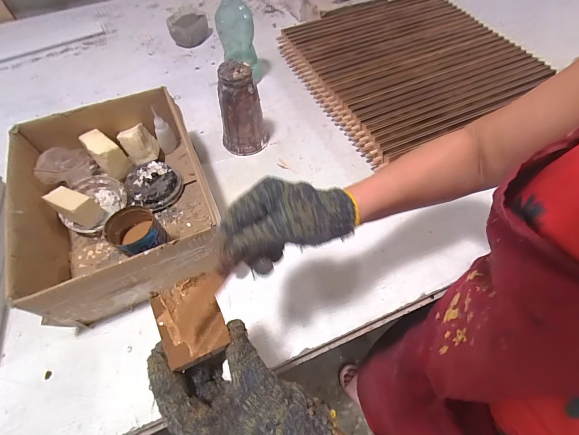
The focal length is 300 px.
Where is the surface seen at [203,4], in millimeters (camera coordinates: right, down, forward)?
(-270, -671, 967)

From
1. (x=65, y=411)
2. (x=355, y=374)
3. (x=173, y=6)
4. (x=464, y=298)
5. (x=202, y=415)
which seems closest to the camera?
(x=202, y=415)

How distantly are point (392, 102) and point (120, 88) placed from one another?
644 mm

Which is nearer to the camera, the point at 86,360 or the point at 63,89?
the point at 86,360

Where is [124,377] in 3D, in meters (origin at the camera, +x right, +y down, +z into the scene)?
(-0.226, 0.219, 0.414)

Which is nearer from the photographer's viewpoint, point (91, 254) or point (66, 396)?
point (66, 396)

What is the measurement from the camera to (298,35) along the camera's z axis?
2.431ft

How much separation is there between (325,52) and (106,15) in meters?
0.689

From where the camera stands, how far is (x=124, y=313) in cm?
45.3

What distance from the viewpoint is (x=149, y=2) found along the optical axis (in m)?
0.985

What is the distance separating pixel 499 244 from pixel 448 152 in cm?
12.8

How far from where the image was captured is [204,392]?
0.258 m

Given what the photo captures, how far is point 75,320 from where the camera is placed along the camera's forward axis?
41.7 cm

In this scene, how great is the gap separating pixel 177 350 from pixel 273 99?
59.1cm

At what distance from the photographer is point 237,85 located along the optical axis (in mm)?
505

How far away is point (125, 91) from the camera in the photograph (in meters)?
0.752

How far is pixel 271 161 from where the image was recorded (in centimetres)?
60.8

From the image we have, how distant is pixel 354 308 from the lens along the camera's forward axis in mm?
453

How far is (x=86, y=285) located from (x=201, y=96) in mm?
518

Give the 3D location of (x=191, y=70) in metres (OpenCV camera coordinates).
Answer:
(-0.246, -0.369, 0.770)

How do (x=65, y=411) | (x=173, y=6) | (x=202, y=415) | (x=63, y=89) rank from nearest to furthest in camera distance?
(x=202, y=415)
(x=65, y=411)
(x=63, y=89)
(x=173, y=6)

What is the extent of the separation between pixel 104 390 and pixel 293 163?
0.471 metres

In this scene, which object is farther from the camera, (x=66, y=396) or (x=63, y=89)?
(x=63, y=89)
